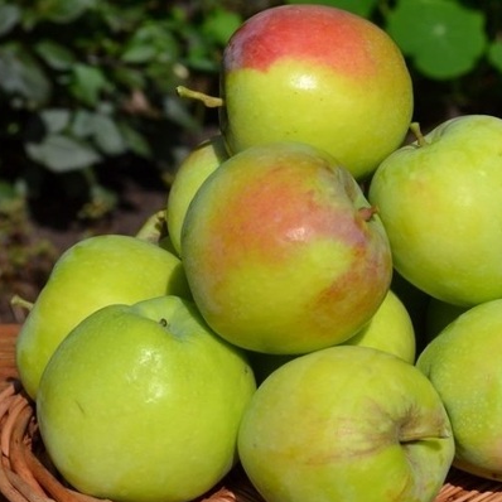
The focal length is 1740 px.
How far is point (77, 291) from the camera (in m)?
0.642
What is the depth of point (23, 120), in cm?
116.5
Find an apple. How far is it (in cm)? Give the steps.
Pixel: (285, 251)
Edge pixels: (227, 160), (343, 339)
Span in the image = √((343 − 227)² + (339 − 160)²) = 213 px
True span ≈ 7.3 cm
Distance = focal length × true span ÷ span in the image = 1740 × 7.3 ÷ 213 = 59.6 cm
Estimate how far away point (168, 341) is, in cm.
59.3
